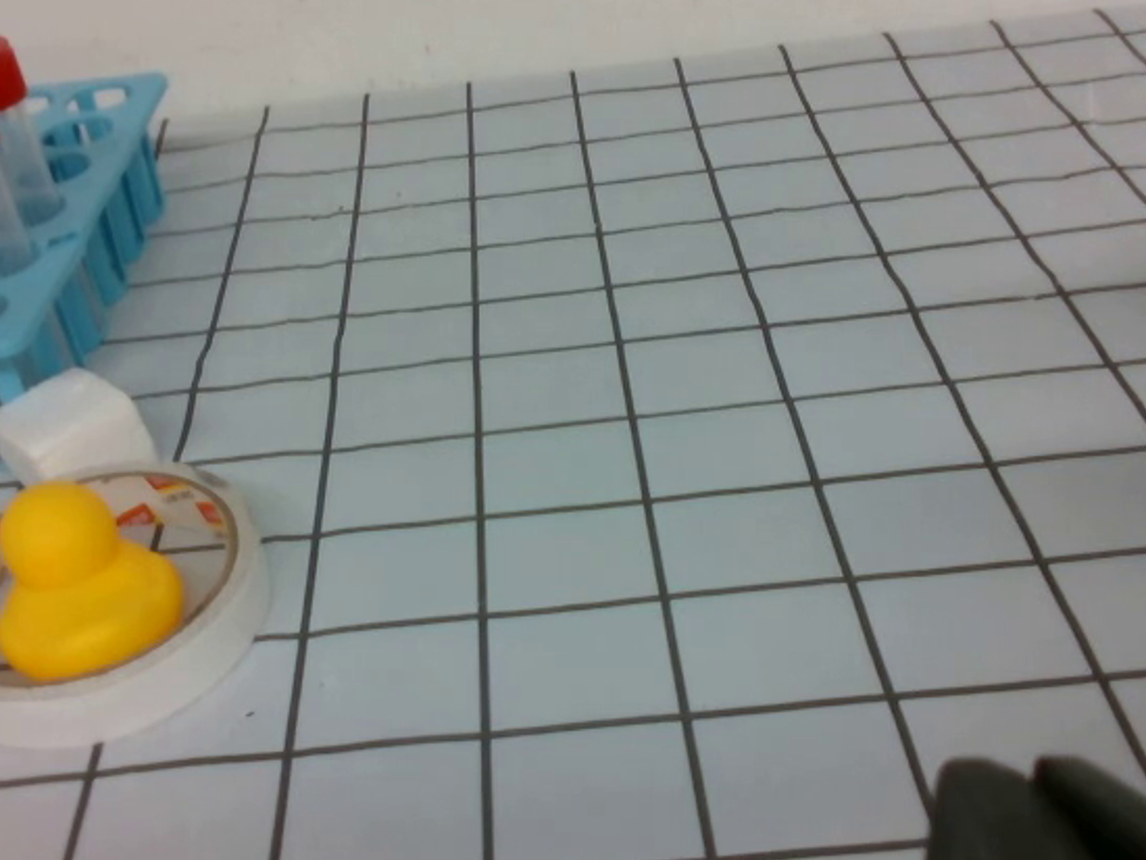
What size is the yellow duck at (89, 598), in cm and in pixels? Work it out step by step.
Real size ~ 4.5 cm
Edges: (89, 488), (89, 671)
Size in the image = 671 - 488 = 183 px
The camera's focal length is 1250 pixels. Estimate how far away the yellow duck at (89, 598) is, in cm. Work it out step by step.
Distance = focal length * real size / size in the image = 1250 * 4.5 / 183 = 30.7 cm
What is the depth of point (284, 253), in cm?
45.2
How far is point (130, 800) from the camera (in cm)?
27.9
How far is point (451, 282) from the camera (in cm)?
42.8
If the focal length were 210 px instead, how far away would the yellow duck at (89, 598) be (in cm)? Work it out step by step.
Distance = focal length * real size / size in the image = 210 * 4.5 / 183 = 5.2 cm
